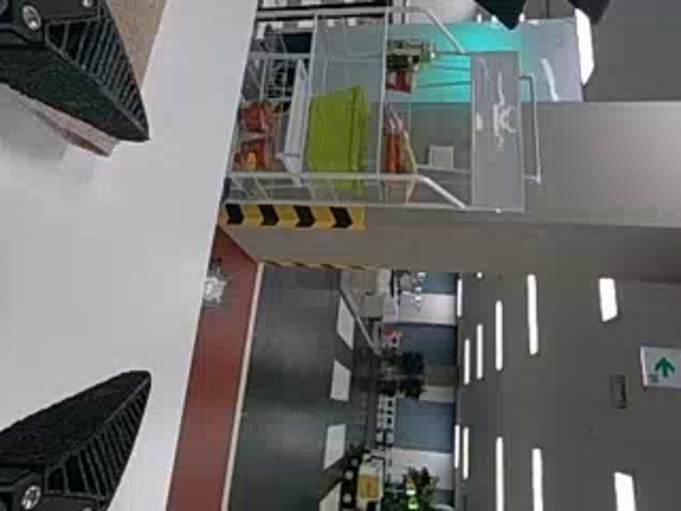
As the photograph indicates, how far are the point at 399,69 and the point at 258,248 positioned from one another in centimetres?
141.8

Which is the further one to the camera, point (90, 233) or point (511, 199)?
point (511, 199)

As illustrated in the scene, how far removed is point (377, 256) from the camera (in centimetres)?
277.8

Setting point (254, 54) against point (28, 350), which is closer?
point (28, 350)

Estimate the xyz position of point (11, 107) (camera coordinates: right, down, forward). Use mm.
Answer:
(-202, -91, 278)

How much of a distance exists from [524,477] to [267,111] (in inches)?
242.16

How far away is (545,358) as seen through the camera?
220.07 inches

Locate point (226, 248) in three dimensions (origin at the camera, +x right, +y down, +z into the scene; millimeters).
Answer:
(-683, -44, 2761)

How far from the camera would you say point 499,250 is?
2.503 meters

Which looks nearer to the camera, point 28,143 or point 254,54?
point 28,143

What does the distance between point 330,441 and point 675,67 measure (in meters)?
5.595

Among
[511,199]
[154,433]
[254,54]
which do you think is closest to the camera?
[154,433]

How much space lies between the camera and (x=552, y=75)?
8.785 feet

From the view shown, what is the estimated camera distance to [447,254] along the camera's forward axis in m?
2.643

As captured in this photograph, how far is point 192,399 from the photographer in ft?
8.251

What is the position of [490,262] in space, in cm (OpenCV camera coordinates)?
(87.5, 4.4, 271.3)

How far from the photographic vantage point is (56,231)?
1.042 ft

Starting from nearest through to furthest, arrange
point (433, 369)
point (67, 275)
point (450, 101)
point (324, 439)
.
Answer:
point (67, 275), point (450, 101), point (324, 439), point (433, 369)

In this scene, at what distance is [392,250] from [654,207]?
126.5 centimetres

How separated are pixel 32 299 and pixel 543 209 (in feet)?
7.276

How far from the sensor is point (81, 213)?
342 mm

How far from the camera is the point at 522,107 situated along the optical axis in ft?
7.781

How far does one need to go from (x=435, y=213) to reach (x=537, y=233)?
19.77 inches
